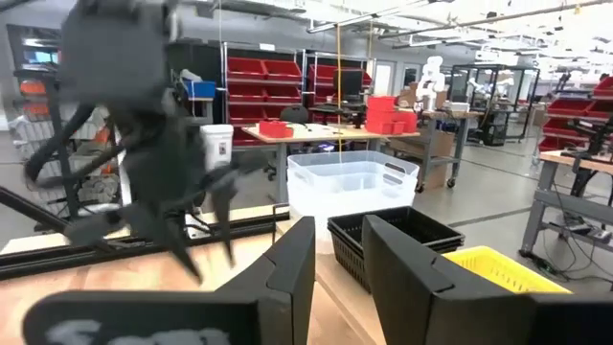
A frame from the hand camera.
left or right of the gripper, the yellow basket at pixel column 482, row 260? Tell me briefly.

I'd say right.

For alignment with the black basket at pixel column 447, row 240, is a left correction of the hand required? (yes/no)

no

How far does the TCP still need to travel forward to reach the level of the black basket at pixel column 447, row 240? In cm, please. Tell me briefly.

Still 23.1 cm.

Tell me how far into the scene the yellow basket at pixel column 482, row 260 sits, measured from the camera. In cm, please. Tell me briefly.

Roughly 37.6 cm.

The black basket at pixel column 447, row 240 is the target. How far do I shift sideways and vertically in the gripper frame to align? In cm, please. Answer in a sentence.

It's 16.1 cm right and 15.3 cm down in the gripper's frame.

